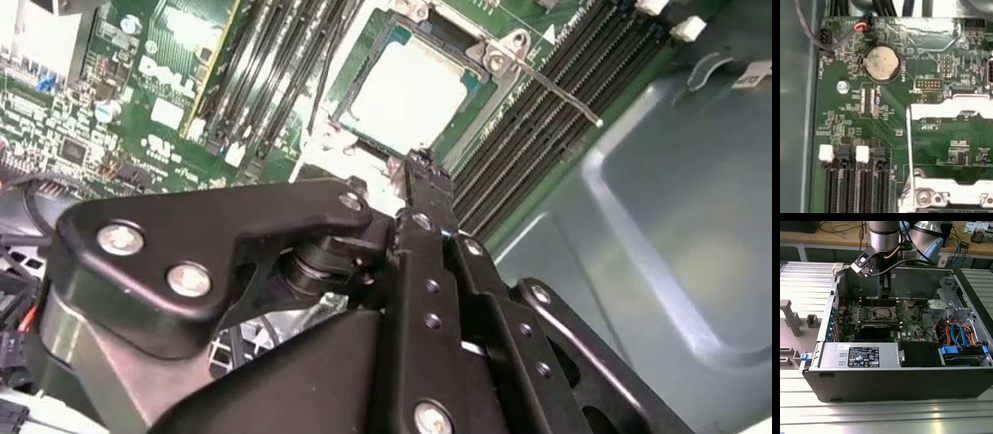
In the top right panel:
Input: How far are the cpu cover seen at (968,111) and point (990,134) from each other, in centimetres?
Output: 1.9 centimeters
Input: How much distance separates the camera from point (990,134), in centimetres?
Output: 23.8 centimeters
Input: How far does point (830,142) sit from point (942,39), in centimetres?
Output: 9.2 centimeters
Input: Find the depth of the cpu cover seen at (968,111). Report lengths in centimetres.
Output: 24.1 centimeters
